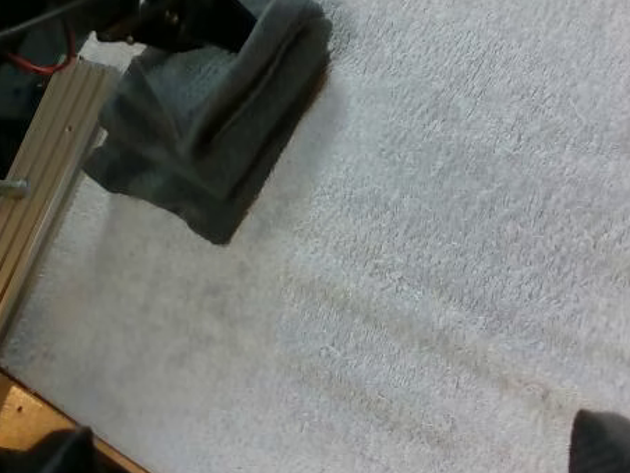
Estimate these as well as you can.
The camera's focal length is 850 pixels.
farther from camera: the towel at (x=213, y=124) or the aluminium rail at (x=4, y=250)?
The aluminium rail.

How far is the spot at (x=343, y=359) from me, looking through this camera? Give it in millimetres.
~500 millimetres.

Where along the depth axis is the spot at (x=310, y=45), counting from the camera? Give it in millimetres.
~566 millimetres.

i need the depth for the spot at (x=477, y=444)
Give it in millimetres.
~437 millimetres.

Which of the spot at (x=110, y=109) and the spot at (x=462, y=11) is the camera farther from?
The spot at (x=110, y=109).

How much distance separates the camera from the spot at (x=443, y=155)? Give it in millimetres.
~504 millimetres.

